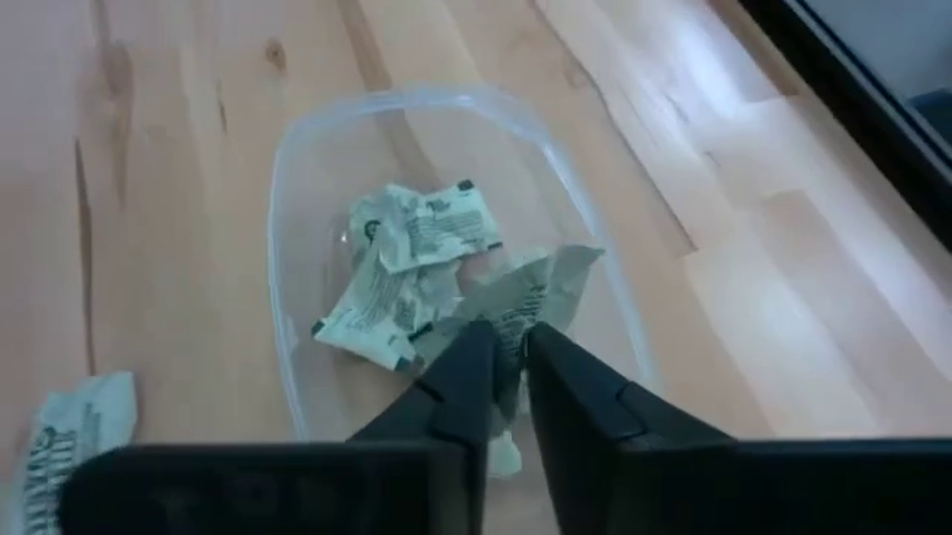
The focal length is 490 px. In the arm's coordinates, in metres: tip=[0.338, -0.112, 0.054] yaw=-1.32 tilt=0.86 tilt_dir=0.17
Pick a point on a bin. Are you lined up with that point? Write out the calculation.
Bin: at (298, 177)
Where the gripper would land, going straight down: (484, 409)
Offset right in the picture: about -0.077 m
Offset up in the picture: about 0.089 m
Picture right, in the arm's axes = (cos(yaw), sin(yaw)) = (cos(-1.32), sin(-1.32)) = (0.248, -0.969)
Picture up, in the arm's axes = (-sin(yaw), cos(yaw)) = (0.969, 0.248)
Move = offset right * picture right + offset up * picture up = -0.077 * (0.248, -0.969) + 0.089 * (0.969, 0.248) = (0.067, 0.097) m
New position = tip + move = (0.338, -0.112) + (0.067, 0.097) = (0.405, -0.015) m
Distance to move = sqrt(0.067^2 + 0.097^2) = 0.118 m
Lined up (within 0.02 m)? 0.118 >= 0.02, so no
